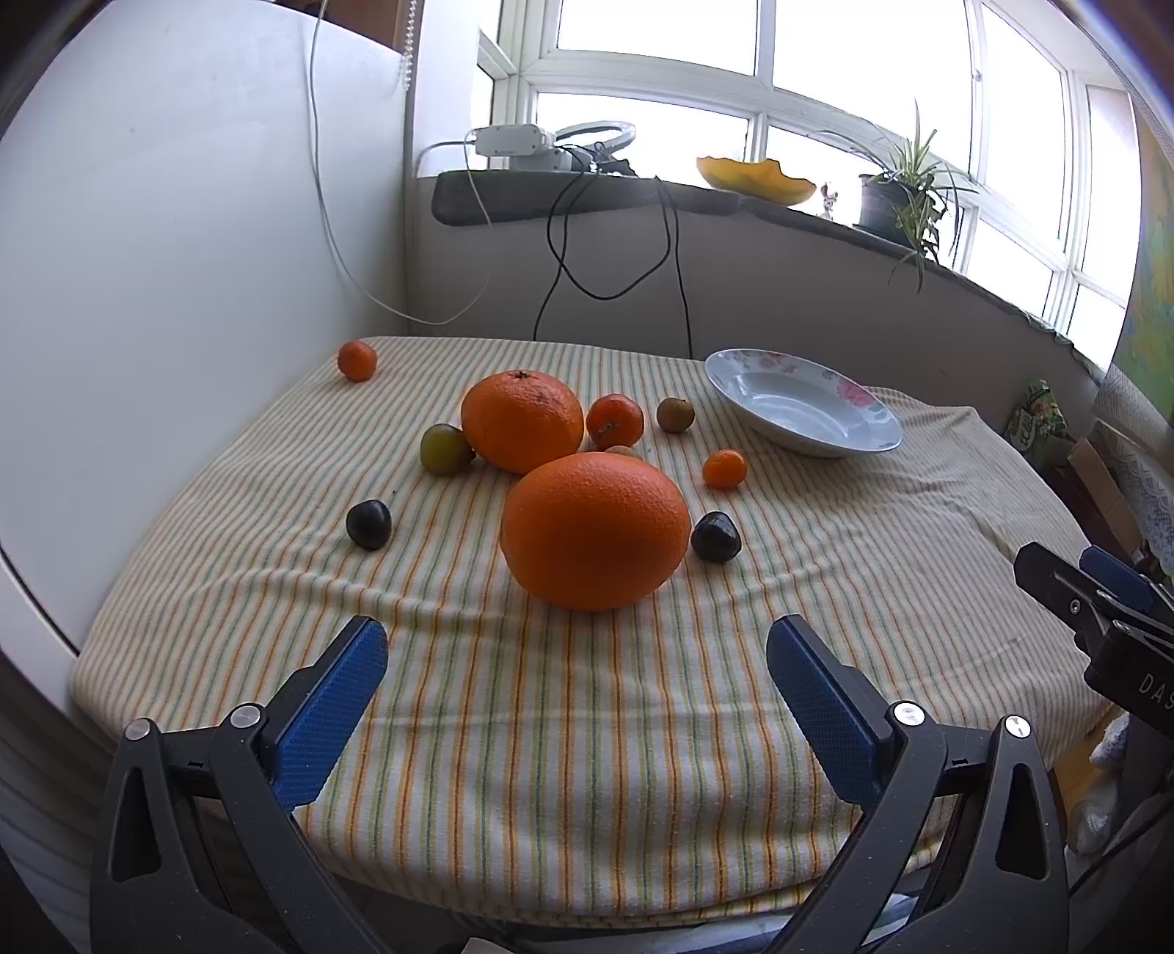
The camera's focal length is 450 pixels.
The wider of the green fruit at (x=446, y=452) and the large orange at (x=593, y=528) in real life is the large orange.
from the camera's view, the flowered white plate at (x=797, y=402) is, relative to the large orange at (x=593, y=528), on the right.
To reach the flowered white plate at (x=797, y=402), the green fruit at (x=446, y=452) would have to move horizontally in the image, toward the right.
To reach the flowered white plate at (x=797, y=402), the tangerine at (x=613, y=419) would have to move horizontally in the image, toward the right.
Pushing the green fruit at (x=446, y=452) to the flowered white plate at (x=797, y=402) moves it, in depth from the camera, farther
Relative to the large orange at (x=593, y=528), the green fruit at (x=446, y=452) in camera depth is farther.
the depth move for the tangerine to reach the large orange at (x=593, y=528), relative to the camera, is closer
